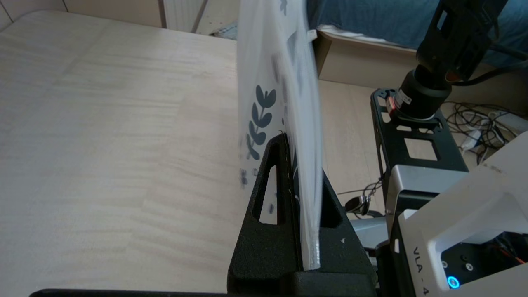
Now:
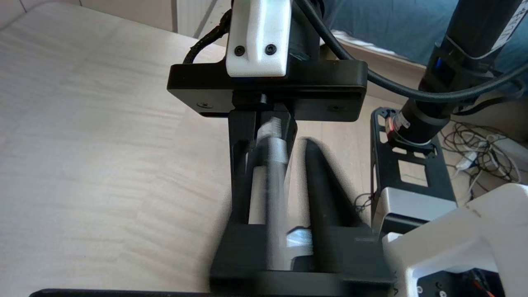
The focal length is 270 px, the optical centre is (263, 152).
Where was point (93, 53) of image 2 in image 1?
[84, 53]
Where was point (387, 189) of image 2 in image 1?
[396, 166]
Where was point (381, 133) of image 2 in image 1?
[383, 114]
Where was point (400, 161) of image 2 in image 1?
[406, 139]
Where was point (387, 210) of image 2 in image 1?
[399, 188]
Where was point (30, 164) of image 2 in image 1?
[27, 163]
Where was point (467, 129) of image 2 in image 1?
[468, 109]
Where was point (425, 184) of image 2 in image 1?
[434, 158]
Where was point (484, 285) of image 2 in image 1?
[511, 252]
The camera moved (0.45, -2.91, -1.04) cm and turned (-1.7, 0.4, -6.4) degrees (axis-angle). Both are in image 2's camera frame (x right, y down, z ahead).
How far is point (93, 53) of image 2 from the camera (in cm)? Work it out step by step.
Match in image 1: (84, 53)
Lens distortion: small
With the camera's turn undone = (84, 53) rotated by (1.7, -0.4, 6.4) degrees = (92, 23)
Disparity in y = 23 − 53 = -30 px
Pixels from centre = 23 − 152 = -129 px
Depth = (focal length × move down − pixels from centre × move ahead) ÷ disparity = (270 × (-2.91) − (-129) × (-1.04)) ÷ (-30) = (-785.7 − 134.16) ÷ (-30) = -919.86 ÷ (-30) = 30.7 cm
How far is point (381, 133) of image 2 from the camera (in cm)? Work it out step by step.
Match in image 1: (383, 114)
Lens distortion: small
With the camera's turn undone = (383, 114) rotated by (1.7, -0.4, 6.4) degrees = (385, 119)
Disparity in y = 119 − 133 = -14 px
Pixels from centre = 119 − 152 = -33 px
Depth = (focal length × move down − pixels from centre × move ahead) ÷ disparity = (270 × (-2.91) − (-33) × (-1.04)) ÷ (-14) = (-785.7 − 34.32) ÷ (-14) = -820.02 ÷ (-14) = 58.6 cm
